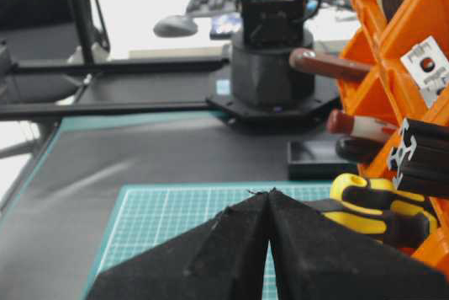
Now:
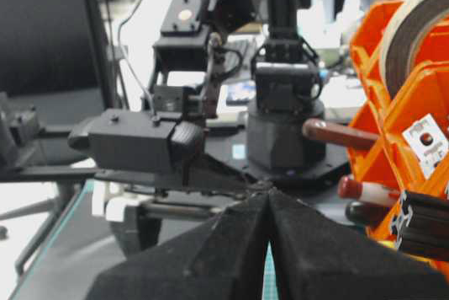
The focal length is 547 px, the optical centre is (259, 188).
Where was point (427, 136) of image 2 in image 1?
[428, 61]
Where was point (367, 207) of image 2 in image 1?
[359, 143]
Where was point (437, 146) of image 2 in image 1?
[440, 72]
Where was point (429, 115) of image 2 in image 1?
[430, 37]
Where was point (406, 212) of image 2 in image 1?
[408, 144]
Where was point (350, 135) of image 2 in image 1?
[341, 65]
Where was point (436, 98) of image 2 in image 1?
[439, 18]
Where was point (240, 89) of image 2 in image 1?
[225, 22]
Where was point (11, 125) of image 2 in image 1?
out of view
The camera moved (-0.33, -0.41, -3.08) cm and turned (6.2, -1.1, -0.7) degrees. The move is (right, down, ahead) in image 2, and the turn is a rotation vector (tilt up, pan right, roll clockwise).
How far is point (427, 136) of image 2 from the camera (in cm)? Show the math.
Same point in image 1: (428, 61)
Lens distortion: small
Without the rotation = (428, 61) rotated by (-6.2, 1.1, 0.7) degrees = (437, 124)
Shift in y = 124 - 136 = -12 px
Pixels from centre = 124 - 188 = -64 px
Depth = (focal length · move down - pixels from centre · move ahead) / shift = (547 · (-0.41) - (-64) · (-3.08)) / (-12) = (-224.27 - 197.12) / (-12) = -421.39 / (-12) = 35.1 cm
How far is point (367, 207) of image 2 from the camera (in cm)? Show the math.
Same point in image 1: (359, 143)
Lens distortion: small
Without the rotation = (359, 143) rotated by (-6.2, 1.1, 0.7) degrees = (370, 204)
Shift in x = 370 - 367 = 3 px, too small to triangulate
Depth by eye ≈ 41.0 cm
